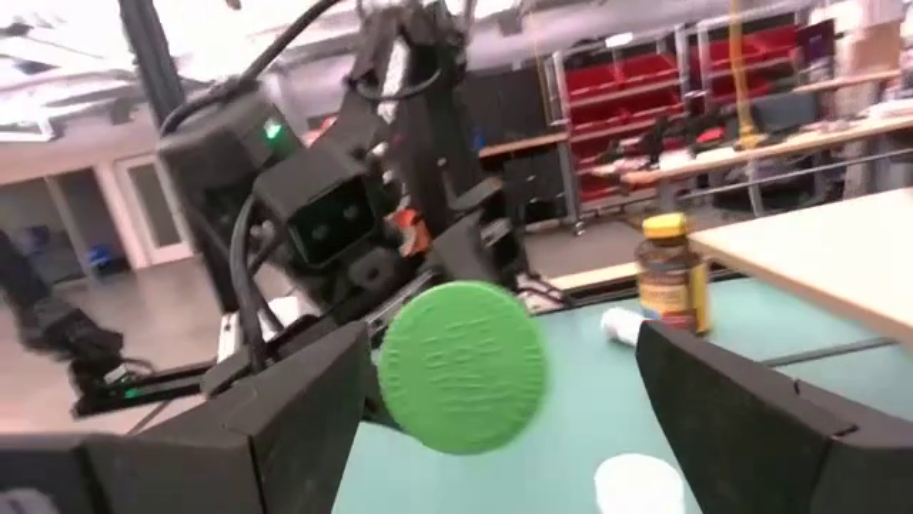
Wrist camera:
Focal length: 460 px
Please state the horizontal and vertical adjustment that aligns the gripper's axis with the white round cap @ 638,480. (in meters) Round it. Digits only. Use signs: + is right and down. (0.08, 0.13)
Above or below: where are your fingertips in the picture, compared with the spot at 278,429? above
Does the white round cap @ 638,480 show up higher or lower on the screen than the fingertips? lower
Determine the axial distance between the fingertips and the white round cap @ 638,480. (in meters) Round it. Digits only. 0.08
